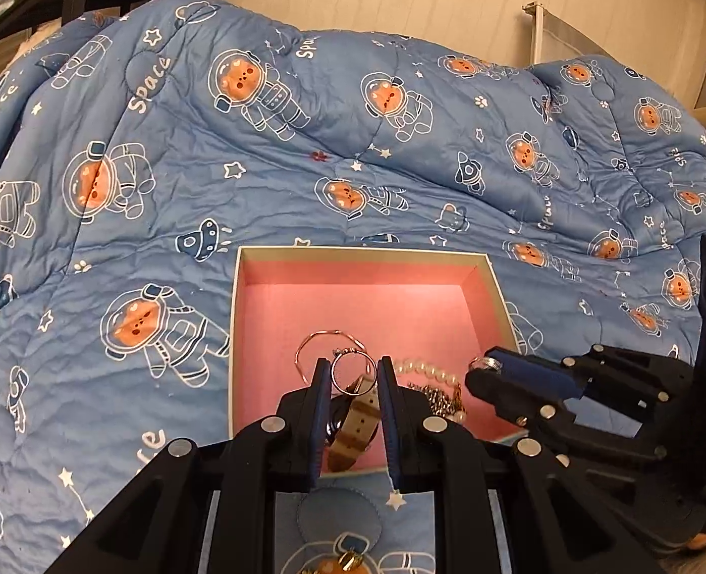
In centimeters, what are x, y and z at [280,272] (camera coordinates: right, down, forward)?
(-5.5, -1.1, 23.2)

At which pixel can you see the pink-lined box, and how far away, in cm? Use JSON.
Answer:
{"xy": [362, 250], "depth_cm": 22.2}

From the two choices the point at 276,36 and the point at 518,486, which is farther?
the point at 276,36

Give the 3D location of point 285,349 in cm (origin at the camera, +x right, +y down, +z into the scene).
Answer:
(-4.9, 4.6, 22.0)

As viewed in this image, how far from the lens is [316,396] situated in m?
0.095

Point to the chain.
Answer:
[435,396]

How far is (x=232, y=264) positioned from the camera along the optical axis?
0.268 m

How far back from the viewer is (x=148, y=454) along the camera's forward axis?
147 mm

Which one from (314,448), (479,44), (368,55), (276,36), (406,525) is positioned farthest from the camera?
(479,44)

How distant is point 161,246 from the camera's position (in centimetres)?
26.5

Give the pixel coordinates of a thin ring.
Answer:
[355, 374]

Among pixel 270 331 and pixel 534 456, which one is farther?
pixel 270 331

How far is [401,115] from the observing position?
35.4 cm

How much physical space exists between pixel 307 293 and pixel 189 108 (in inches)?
9.78

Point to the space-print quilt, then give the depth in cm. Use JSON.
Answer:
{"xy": [155, 209], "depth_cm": 26.7}

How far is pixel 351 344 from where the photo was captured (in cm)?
23.2

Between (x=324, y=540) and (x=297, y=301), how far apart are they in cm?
17.8

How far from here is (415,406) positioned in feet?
0.295

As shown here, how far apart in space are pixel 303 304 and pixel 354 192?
7.59 inches

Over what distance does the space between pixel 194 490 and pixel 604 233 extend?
572mm

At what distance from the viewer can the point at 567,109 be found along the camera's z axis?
0.454m
